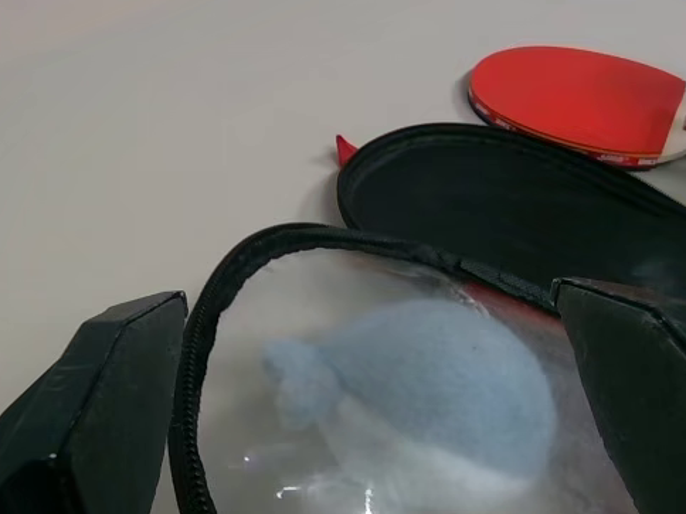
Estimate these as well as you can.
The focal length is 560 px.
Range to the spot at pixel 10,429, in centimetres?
6.0cm

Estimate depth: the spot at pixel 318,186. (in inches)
10.9in

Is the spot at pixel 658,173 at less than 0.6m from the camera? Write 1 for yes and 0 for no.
1

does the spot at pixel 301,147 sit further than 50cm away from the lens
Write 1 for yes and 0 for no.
0

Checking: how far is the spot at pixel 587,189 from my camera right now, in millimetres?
304mm

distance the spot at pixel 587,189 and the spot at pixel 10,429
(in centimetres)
30.1cm

